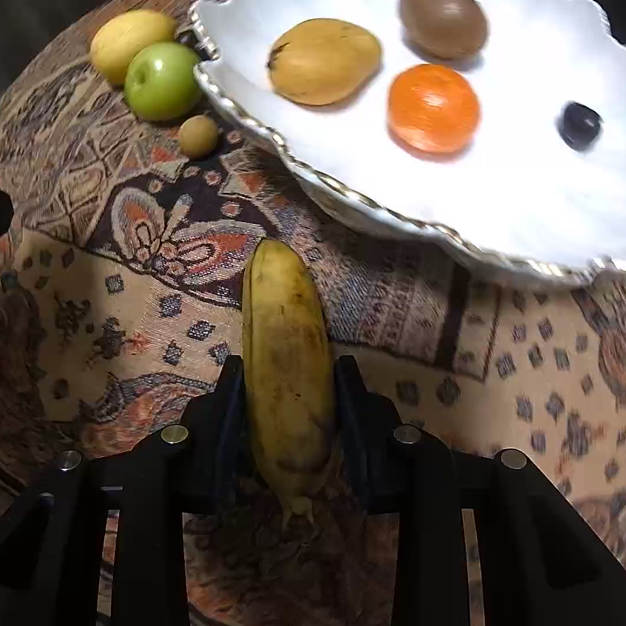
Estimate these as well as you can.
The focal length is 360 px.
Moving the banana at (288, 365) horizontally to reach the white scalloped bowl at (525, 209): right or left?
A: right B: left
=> A: right
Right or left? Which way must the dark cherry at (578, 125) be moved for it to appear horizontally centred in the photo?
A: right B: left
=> B: left
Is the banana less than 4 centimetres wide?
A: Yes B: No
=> A: Yes
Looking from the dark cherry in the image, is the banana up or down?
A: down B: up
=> A: down
